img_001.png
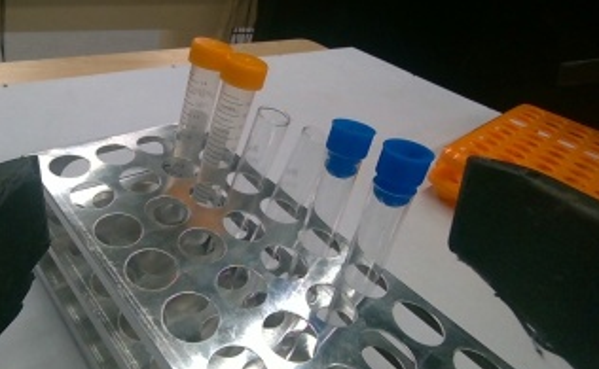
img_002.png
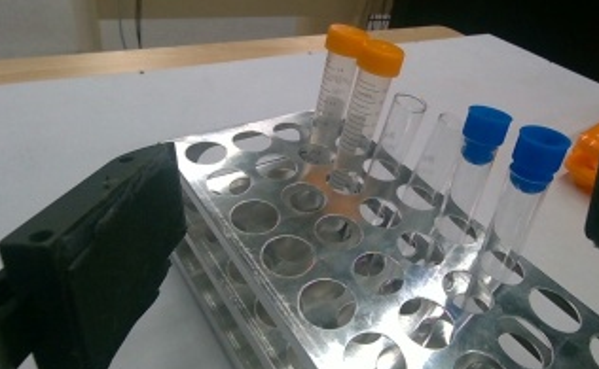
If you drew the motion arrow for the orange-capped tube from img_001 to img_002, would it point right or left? Right.
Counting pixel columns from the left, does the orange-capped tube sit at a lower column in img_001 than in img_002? Yes.
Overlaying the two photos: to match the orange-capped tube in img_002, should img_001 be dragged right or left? Right.
